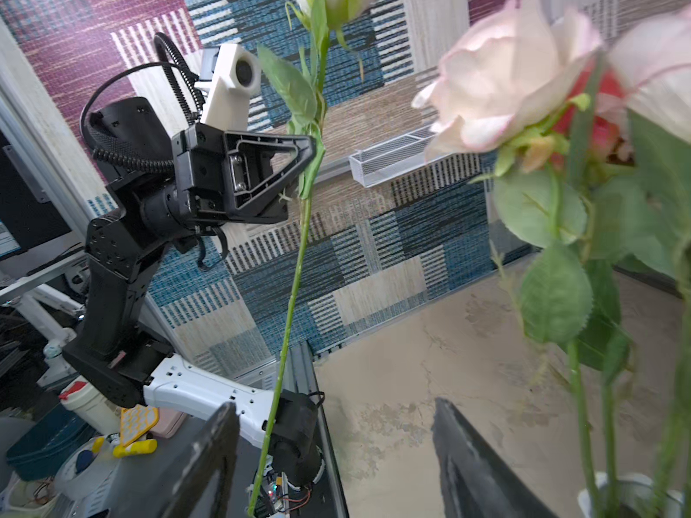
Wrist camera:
After a quarter turn clockwise of the image, which of the thick stem at <574, 360> or the white vase at <635, 484> lies closer to the left edge?
A. the white vase
B. the thick stem
Answer:
A.
To lose sight of the thick stem at <574, 360> as quickly as possible by panning, which way should the camera go, left or right?
A. left
B. right
Answer:
A.
